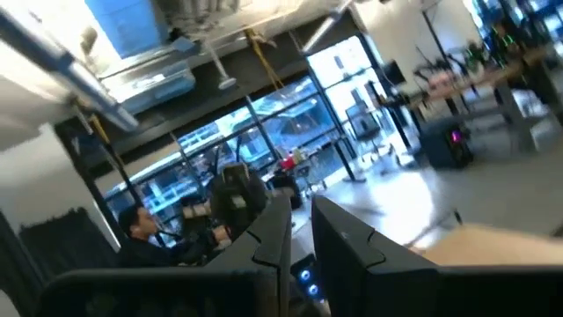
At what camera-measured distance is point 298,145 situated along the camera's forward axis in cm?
453.2

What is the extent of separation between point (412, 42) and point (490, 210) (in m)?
2.848

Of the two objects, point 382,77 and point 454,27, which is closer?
point 454,27

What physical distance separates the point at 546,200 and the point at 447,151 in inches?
54.73

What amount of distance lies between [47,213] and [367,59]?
4916 mm

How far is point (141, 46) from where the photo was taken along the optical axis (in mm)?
2978

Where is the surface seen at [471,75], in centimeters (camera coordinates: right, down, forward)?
(209.9, -92.0, 314.0)

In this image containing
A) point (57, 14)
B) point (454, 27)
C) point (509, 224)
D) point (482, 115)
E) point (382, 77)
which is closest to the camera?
point (509, 224)

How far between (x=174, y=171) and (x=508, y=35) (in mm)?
4434

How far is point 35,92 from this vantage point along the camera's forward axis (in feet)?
10.027

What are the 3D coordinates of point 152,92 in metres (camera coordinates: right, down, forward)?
(-1.840, -0.948, 4.072)

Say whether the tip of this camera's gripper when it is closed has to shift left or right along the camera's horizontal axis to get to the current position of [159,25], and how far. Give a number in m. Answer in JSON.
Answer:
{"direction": "left", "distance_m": 1.221}

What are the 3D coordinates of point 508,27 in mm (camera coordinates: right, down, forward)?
(2483, -1426, 3093)

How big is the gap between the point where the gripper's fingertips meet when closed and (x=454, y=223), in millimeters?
2676

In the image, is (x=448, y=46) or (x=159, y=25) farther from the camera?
(x=448, y=46)

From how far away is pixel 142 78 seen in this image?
371.7cm

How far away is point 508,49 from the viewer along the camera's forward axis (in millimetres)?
3005

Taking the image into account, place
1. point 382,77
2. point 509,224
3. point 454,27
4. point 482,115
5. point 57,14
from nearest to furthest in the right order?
1. point 509,224
2. point 57,14
3. point 482,115
4. point 454,27
5. point 382,77

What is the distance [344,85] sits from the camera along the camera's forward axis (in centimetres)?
467.9

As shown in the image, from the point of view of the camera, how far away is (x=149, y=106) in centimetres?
425.0

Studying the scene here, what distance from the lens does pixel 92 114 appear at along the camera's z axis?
386.4 cm

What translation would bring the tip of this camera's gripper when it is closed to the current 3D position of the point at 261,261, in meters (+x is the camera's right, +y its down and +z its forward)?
(-0.015, 0.003, -0.049)

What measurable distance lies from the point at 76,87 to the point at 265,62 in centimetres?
263.5

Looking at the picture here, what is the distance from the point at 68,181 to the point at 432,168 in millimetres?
4468

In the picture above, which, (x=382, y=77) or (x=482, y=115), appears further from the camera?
(x=382, y=77)

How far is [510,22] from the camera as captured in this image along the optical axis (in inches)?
121.68

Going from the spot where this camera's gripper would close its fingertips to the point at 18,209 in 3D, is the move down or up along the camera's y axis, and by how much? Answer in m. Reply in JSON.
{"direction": "down", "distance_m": 0.526}
